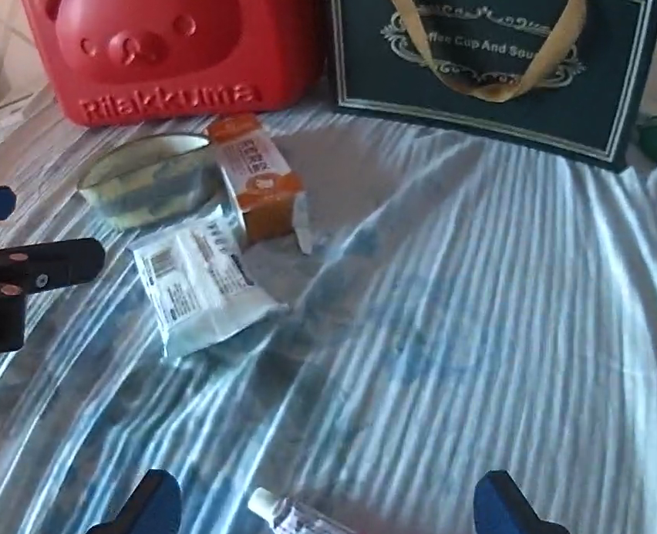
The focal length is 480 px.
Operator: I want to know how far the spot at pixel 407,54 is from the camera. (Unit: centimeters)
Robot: Roughly 38.0 cm from the viewpoint.
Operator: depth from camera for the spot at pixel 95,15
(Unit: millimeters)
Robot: It's roughly 356 mm from the lens.
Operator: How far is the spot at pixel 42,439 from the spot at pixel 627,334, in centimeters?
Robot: Just about 34.7 cm.
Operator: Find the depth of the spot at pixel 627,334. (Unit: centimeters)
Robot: 24.3 cm from the camera.
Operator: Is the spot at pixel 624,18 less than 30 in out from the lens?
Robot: Yes.
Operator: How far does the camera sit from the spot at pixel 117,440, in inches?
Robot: About 8.7 in from the camera.
